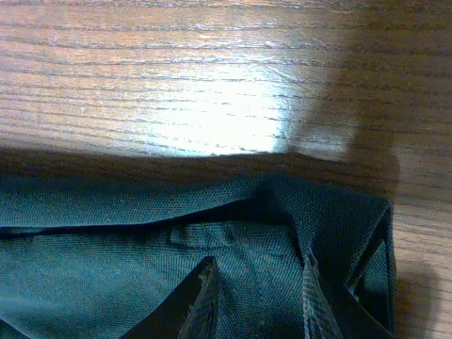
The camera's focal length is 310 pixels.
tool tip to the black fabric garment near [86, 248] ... 8.2 centimeters
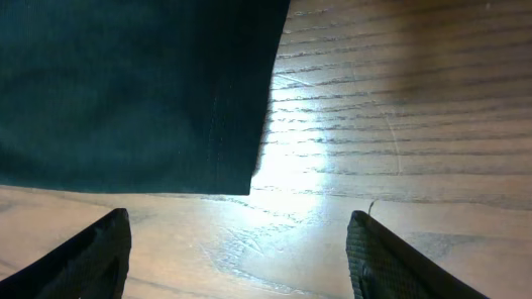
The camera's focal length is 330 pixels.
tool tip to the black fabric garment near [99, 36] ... 10.5 centimeters
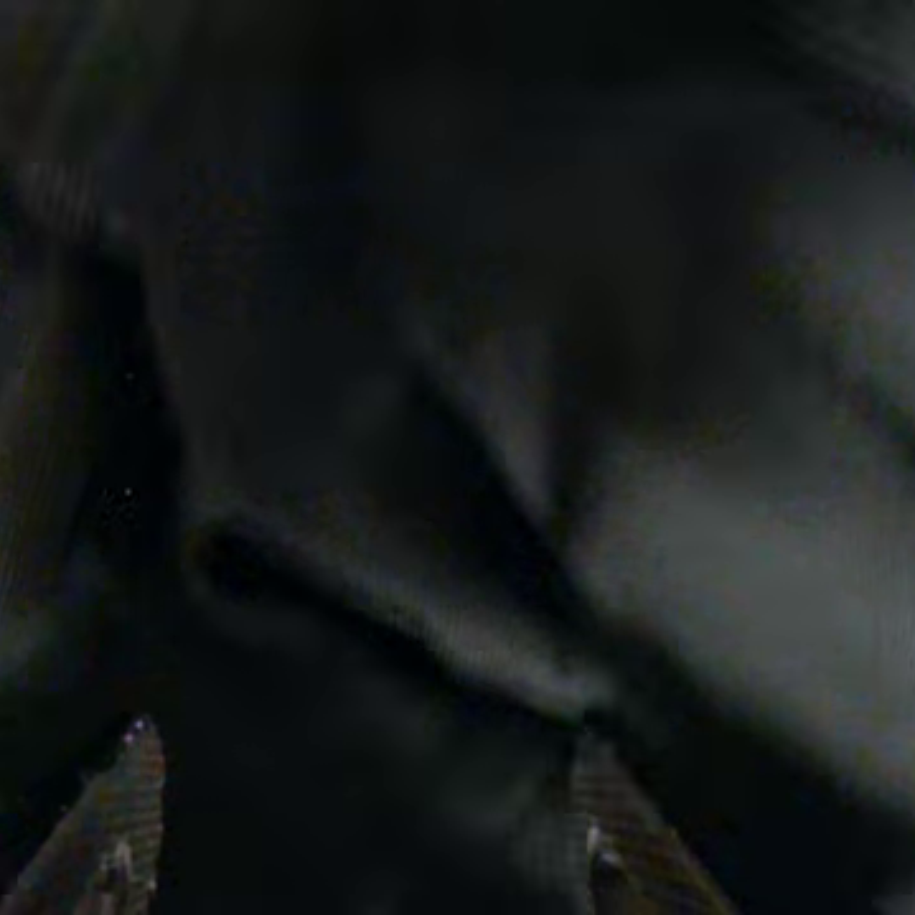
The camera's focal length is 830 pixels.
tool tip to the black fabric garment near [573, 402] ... 5.3 centimeters
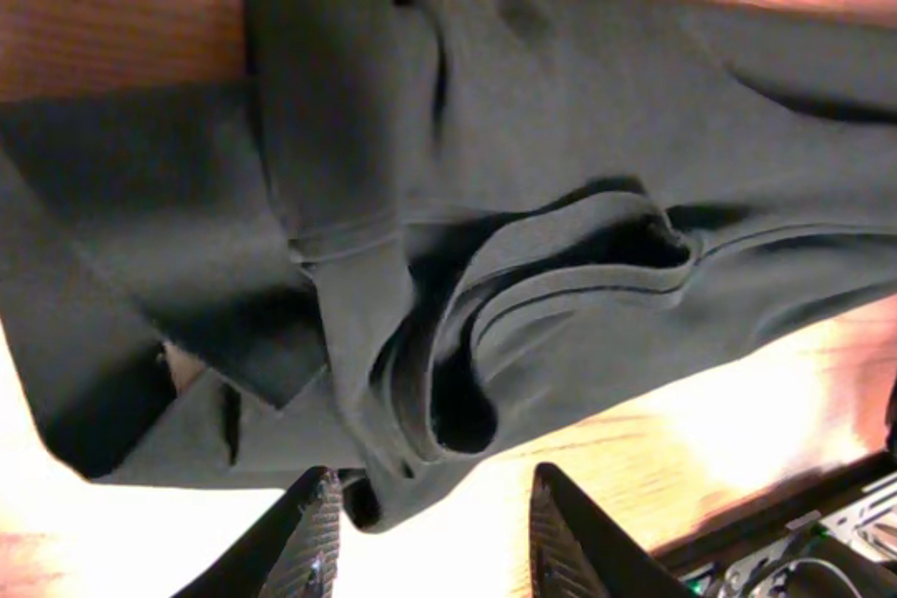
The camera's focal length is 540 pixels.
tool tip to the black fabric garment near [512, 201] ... 12.8 centimeters
